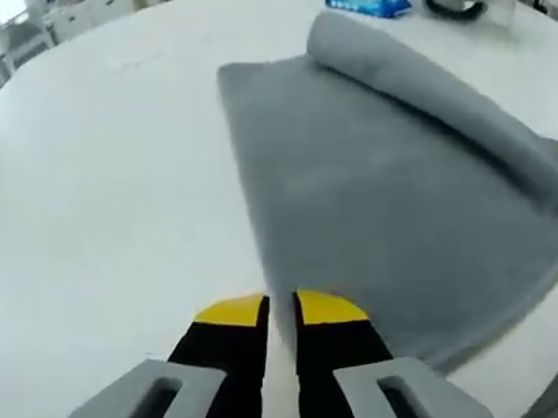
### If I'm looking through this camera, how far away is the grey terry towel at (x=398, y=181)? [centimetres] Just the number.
18.6

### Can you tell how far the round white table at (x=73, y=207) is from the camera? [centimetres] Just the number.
21.1

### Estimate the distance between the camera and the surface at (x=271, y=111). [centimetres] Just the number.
24.7

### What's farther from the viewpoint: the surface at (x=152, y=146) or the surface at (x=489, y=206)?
surface at (x=152, y=146)

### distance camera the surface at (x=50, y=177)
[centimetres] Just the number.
23.8

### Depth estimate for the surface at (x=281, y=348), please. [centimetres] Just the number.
14.0

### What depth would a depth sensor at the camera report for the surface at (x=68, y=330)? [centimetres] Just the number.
14.4

